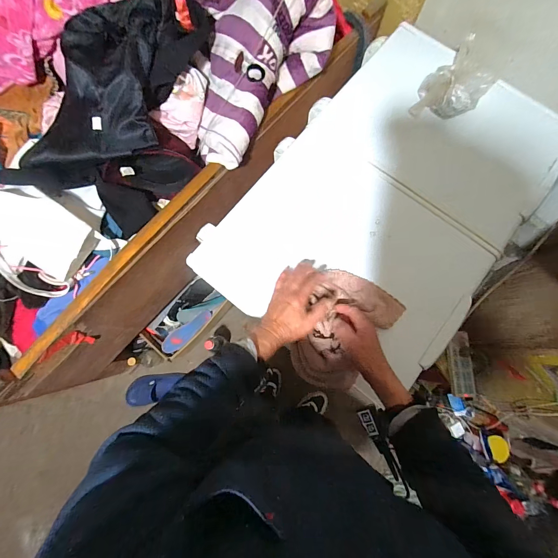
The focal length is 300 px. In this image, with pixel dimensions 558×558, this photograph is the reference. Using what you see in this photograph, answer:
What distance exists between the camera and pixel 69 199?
813mm

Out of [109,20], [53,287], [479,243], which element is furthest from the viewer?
[53,287]

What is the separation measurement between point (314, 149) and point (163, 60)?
419 mm

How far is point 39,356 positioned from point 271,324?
0.552 meters

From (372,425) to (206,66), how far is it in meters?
0.962

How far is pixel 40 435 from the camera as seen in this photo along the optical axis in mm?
1354

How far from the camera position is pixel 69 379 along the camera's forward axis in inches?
33.96

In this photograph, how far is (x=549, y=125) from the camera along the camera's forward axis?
665 millimetres

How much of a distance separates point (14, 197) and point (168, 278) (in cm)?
41.8

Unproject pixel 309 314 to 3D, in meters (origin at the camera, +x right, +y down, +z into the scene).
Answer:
(0.053, 0.062, 0.525)

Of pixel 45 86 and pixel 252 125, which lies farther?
pixel 45 86

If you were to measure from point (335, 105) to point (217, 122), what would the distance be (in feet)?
0.951

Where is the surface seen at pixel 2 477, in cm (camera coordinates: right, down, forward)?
(-122.7, 88.3, 133.0)

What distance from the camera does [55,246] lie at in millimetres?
788

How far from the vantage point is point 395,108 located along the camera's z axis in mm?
683

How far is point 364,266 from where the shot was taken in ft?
2.093

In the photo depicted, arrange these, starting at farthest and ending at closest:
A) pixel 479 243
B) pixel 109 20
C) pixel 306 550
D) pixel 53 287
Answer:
pixel 53 287 > pixel 109 20 > pixel 479 243 > pixel 306 550

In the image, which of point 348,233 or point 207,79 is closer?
point 348,233

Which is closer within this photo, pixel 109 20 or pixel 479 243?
pixel 479 243

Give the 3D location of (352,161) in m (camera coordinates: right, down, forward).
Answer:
(0.163, -0.262, 0.665)

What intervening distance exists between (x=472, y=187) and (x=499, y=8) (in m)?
0.475

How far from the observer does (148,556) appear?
190mm

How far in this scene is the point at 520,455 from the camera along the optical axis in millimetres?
1426
